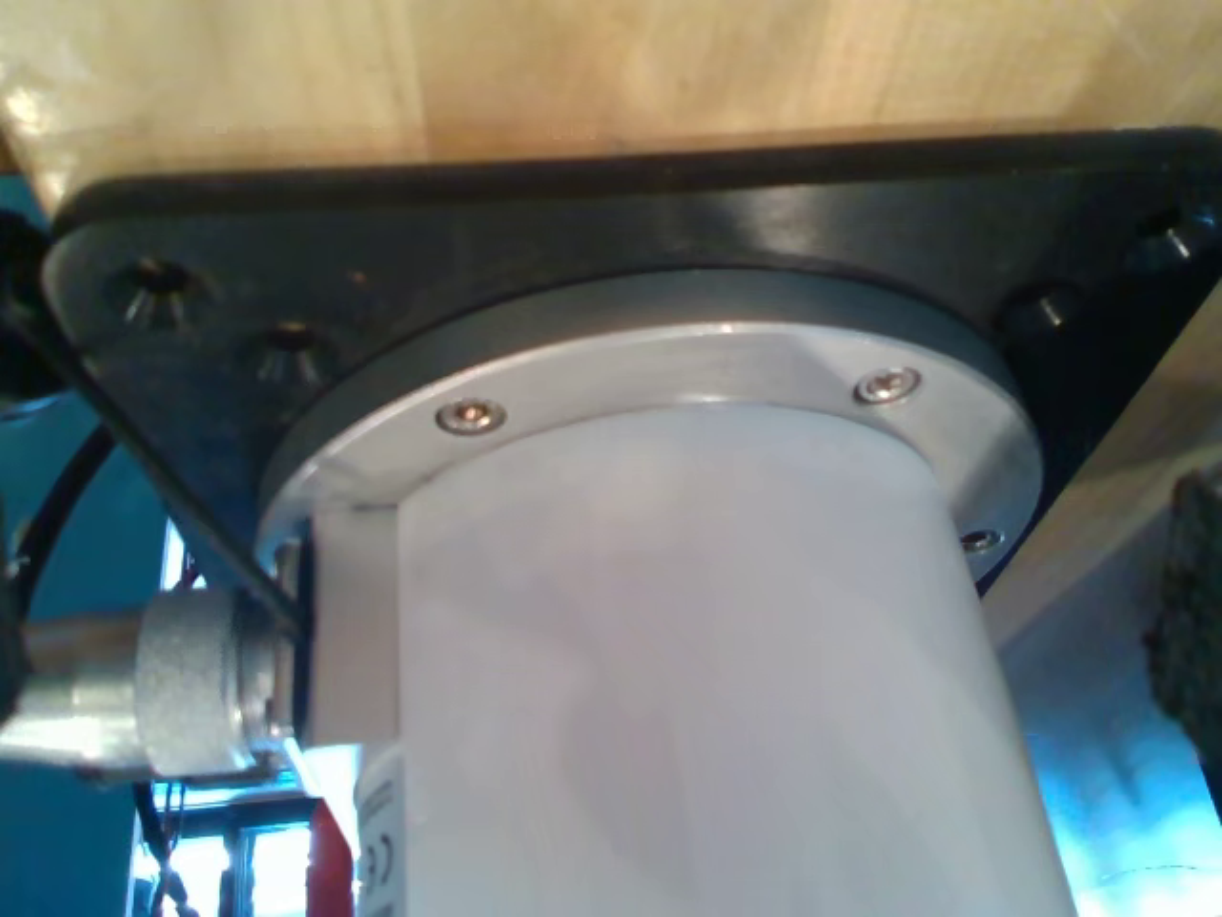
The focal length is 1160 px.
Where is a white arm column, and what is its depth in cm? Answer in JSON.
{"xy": [688, 669], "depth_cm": 14.5}
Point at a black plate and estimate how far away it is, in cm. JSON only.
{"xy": [575, 213], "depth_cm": 13.0}
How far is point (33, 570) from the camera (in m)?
0.209
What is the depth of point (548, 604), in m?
0.151
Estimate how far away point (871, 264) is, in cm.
14.6
